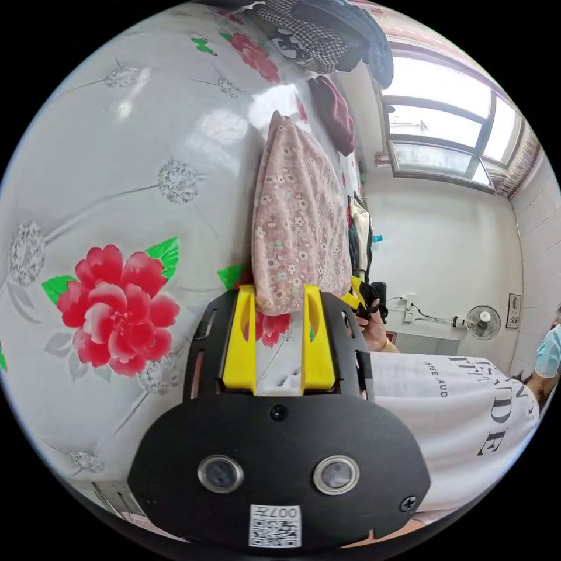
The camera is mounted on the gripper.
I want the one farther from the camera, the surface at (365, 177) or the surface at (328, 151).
surface at (365, 177)
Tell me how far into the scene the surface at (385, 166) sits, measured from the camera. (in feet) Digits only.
5.8
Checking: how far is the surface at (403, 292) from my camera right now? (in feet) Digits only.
6.7
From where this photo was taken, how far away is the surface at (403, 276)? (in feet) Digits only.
6.7
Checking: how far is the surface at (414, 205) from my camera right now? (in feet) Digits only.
6.1
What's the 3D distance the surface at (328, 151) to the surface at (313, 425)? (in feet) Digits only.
2.5
